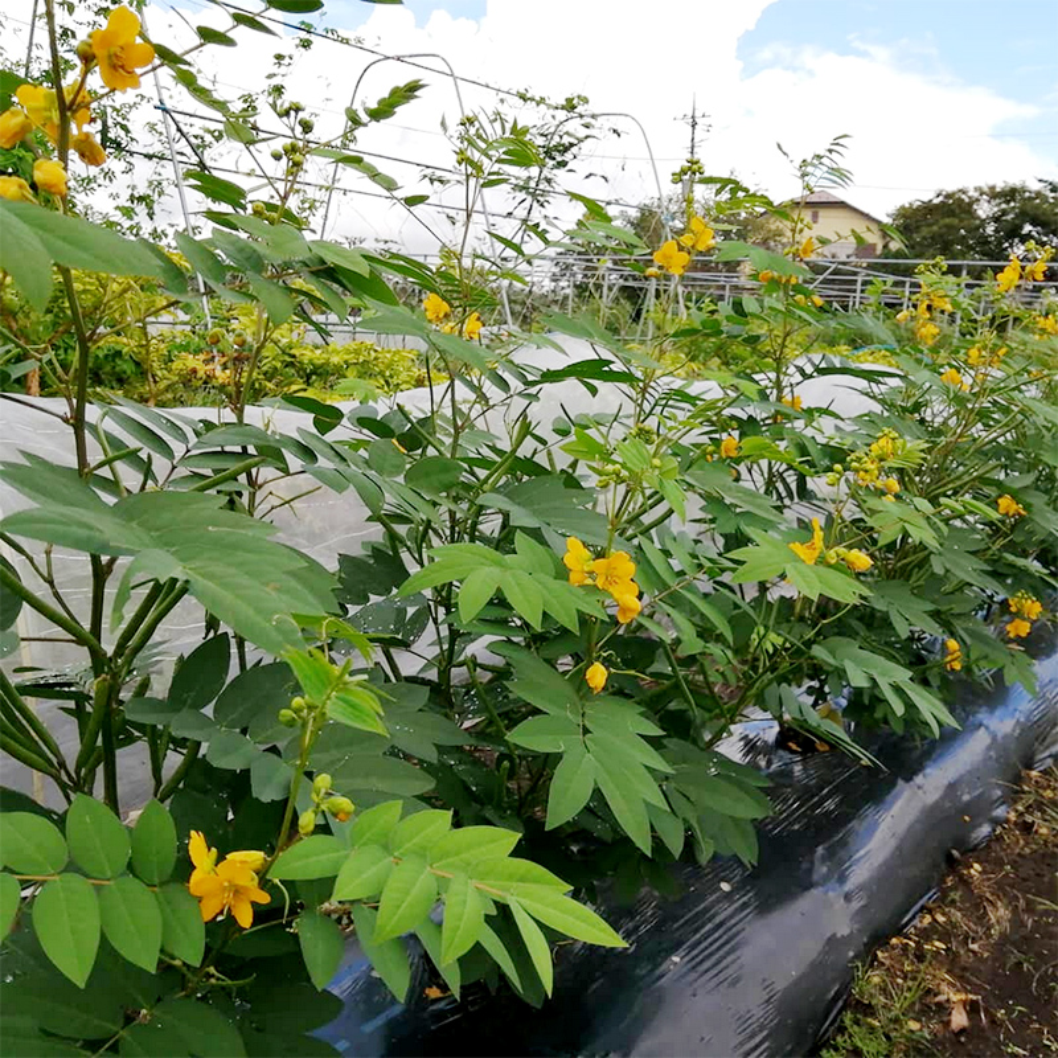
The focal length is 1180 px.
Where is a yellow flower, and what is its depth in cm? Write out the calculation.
Position in the image: (121, 50)
Edges: (118, 8), (123, 90)
Apparent size = √((123 - 118)² + (90 - 8)²) = 82 px
Actual size ≈ 3.5 cm
Distance = focal length × actual size / apparent size = 1180 × 3.5 / 82 = 50.4 cm
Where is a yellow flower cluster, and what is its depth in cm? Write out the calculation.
Position in the image: (225, 881)
Edges: (189, 840), (253, 921)
Apparent size = √((253 - 189)² + (921 - 840)²) = 103 px
Actual size ≈ 4.4 cm
Distance = focal length × actual size / apparent size = 1180 × 4.4 / 103 = 50.4 cm
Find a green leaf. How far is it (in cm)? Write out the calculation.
Position in the image: (69, 925)
Edges: (61, 874), (78, 987)
Apparent size = √((78 - 61)² + (987 - 874)²) = 114 px
Actual size ≈ 4.5 cm
Distance = focal length × actual size / apparent size = 1180 × 4.5 / 114 = 46.6 cm
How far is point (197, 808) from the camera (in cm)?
62.7
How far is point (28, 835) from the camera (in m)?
0.485
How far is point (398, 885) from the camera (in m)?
0.468
